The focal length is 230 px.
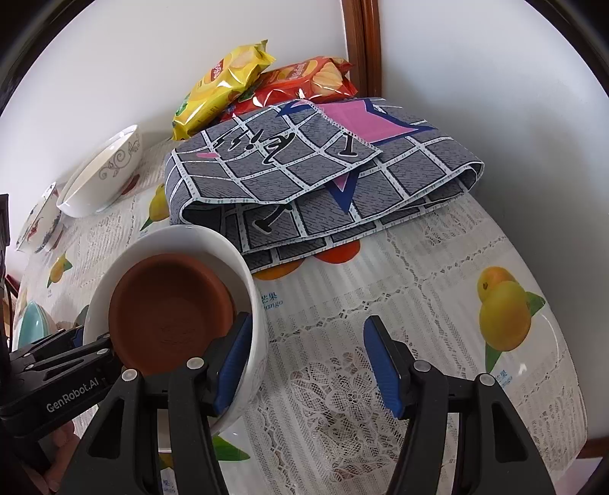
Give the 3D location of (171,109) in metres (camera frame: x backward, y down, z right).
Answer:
(-0.326, -0.292, -0.268)

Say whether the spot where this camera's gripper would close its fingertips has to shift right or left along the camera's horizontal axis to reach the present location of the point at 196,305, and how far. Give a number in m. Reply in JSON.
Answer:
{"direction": "left", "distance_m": 0.065}

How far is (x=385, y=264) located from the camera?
6.18 inches

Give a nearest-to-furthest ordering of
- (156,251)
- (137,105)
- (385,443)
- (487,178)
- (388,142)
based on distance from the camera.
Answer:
(385,443)
(156,251)
(388,142)
(487,178)
(137,105)

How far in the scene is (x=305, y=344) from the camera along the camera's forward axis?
5.36 inches

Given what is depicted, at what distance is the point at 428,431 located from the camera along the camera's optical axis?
44 mm

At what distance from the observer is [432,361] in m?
0.119

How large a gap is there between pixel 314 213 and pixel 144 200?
0.227 metres

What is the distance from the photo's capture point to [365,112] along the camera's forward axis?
0.199 m

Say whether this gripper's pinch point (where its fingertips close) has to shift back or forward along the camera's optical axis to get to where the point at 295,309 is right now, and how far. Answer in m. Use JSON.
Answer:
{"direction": "forward", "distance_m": 0.019}

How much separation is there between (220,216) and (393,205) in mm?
126

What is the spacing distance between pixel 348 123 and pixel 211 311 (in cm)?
19.7

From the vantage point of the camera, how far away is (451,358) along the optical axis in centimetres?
11.7

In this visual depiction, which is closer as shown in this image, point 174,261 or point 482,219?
point 174,261

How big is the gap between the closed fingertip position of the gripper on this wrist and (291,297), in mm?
30

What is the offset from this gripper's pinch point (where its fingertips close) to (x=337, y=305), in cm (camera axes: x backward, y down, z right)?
(-1.7, -0.8, 1.6)

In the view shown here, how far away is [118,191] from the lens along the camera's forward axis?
25.9 centimetres

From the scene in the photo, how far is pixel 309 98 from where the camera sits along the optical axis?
0.239 meters

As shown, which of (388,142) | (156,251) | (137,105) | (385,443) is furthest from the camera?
(137,105)

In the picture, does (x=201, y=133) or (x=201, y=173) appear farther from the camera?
(x=201, y=133)

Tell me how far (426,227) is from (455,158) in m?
0.060

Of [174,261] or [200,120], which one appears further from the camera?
[200,120]

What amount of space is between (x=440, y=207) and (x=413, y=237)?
0.042 m

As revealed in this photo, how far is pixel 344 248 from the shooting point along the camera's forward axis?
0.167 meters

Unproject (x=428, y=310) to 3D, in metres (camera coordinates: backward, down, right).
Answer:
(-0.136, 0.033, 0.077)

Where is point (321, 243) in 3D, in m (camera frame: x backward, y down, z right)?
(-0.164, -0.011, 0.008)

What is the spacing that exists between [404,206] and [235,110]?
0.277 m
